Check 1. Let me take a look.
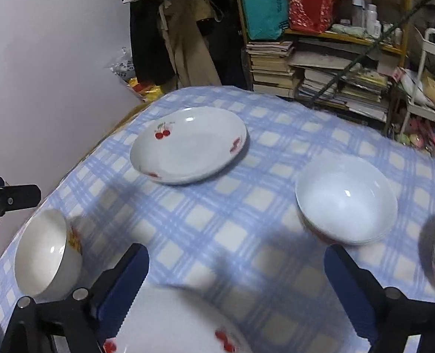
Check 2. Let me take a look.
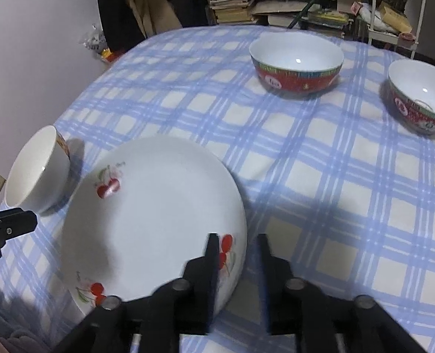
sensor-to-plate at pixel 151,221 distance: 211 mm
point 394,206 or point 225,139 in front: point 394,206
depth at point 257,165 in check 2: 217 mm
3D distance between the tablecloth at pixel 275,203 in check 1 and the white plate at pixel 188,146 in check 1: 183 mm
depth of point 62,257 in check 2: 182 mm
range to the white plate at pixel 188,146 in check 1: 378 mm
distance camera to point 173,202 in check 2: 213 mm
